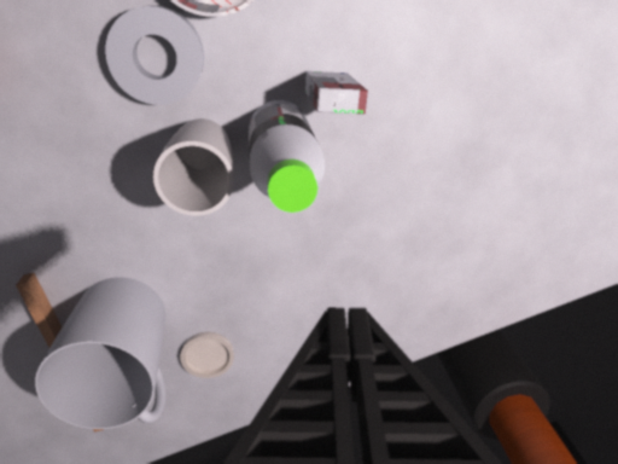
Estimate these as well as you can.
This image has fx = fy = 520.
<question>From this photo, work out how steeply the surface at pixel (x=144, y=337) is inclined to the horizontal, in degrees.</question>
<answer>88°.</answer>
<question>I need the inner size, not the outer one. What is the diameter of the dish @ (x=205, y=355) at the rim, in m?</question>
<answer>0.04 m.</answer>
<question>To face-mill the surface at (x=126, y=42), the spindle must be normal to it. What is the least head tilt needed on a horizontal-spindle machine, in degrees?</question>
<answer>89°.</answer>
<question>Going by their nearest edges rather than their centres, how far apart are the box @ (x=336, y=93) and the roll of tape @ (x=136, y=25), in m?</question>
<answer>0.08 m.</answer>
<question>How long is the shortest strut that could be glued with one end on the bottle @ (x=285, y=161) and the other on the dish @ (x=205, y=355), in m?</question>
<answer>0.19 m.</answer>
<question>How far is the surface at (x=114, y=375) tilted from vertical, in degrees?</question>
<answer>3°.</answer>
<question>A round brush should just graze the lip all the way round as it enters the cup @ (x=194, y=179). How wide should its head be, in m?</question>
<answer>0.05 m.</answer>
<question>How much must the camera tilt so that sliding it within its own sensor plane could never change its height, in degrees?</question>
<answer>27°.</answer>
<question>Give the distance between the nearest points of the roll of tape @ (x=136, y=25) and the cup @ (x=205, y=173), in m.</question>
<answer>0.02 m.</answer>
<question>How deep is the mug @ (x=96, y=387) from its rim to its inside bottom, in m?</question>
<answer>0.10 m.</answer>
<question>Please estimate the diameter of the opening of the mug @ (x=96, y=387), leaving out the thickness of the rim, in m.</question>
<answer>0.09 m.</answer>
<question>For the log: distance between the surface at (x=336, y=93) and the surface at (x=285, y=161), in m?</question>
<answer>0.07 m.</answer>
